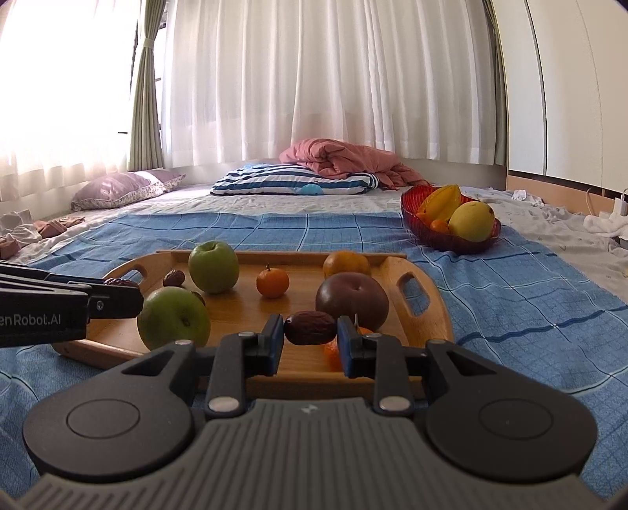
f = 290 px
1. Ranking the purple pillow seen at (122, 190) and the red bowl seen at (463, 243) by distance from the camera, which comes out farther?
The purple pillow.
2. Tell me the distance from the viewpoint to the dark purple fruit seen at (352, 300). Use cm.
Maybe 23.7 cm.
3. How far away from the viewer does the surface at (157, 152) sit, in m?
Looks like 1.624 m.
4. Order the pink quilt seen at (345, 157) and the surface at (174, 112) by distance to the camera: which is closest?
Closer: the pink quilt seen at (345, 157)
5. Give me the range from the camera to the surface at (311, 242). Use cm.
It's about 53.3 cm away.
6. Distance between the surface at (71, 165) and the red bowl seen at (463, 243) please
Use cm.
It's about 167.3 cm.
